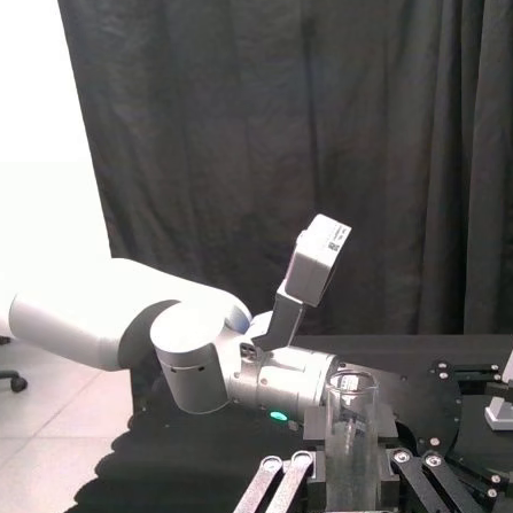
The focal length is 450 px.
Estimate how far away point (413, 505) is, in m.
0.138
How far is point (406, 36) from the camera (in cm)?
103.2
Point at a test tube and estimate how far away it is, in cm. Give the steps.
Location: (351, 440)
Endpoints: (325, 441), (377, 441)
Size in the image = 377 - 325 = 52 px
True size ≈ 1.7 cm
Distance from the camera = focal length · true size / size in the image = 450 · 1.7 / 52 = 14.7 cm
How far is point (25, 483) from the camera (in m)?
1.316
